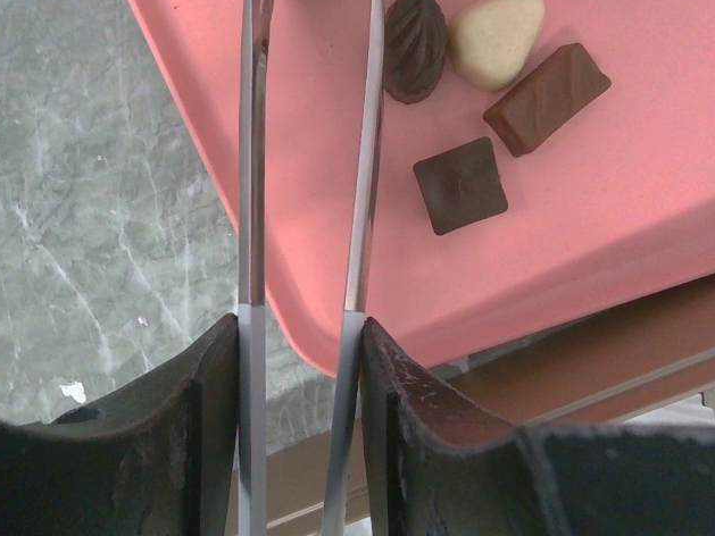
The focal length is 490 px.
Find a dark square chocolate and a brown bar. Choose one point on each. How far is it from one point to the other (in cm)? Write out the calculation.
Dark square chocolate: at (457, 175), depth: about 16.8 cm
Brown bar: at (567, 82), depth: about 16.0 cm
Difference in the image plane: about 4.5 cm
Depth difference = 16.8 - 16.0 = 0.8 cm
Distance = sqrt(difference in the image plane^2 + depth difference^2) = sqrt(4.5^2 + 0.8^2) = 4.6 cm
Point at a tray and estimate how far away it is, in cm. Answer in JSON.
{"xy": [657, 194], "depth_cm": 17.7}
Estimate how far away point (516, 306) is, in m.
0.193
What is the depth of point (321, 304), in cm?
20.4
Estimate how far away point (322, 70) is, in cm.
18.0
